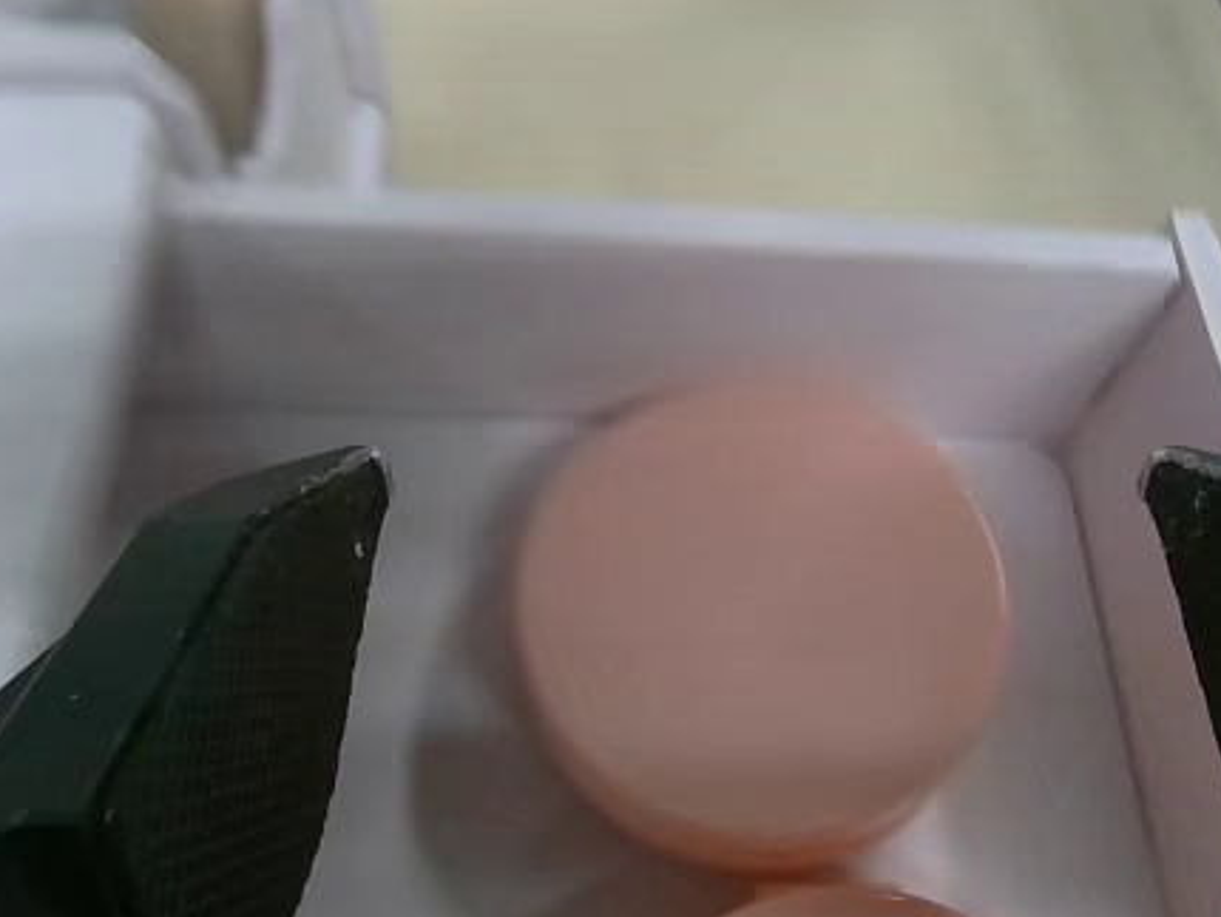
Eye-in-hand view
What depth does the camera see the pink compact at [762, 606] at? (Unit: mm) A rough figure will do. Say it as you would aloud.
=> one hundred twelve millimetres
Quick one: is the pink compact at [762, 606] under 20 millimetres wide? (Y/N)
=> N
